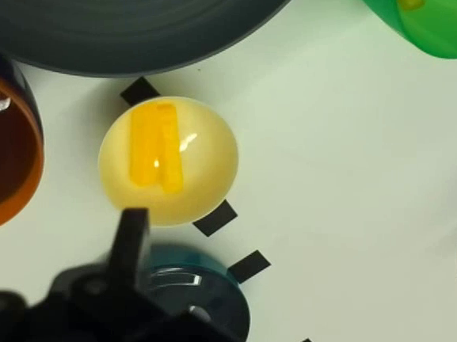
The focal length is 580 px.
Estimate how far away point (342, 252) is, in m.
0.432
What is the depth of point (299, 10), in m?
0.349
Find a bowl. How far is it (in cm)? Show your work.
Position in the image: (208, 154)
Edges: (106, 133), (231, 187)
Size in pixels = √((231 − 106)² + (187 − 133)²) = 136 px
True size ≈ 8.1 cm
Distance from the camera = focal length × true size / size in pixels = 580 × 8.1 / 136 = 34.5 cm
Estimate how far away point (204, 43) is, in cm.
31.6
